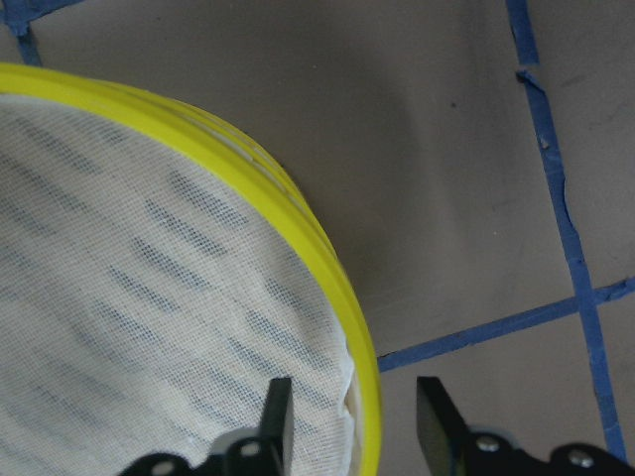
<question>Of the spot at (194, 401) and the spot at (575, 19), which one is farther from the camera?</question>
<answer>spot at (575, 19)</answer>
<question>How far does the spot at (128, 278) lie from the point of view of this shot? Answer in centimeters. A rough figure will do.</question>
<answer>16</answer>
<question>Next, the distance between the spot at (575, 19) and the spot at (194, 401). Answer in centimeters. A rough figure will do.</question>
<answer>25</answer>
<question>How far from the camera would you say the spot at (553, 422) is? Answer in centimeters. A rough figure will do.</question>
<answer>27</answer>
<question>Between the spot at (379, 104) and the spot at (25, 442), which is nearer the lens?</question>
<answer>spot at (25, 442)</answer>
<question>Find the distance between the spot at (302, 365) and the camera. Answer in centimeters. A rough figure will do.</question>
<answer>18</answer>
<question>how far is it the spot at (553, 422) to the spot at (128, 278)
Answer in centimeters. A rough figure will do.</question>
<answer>25</answer>
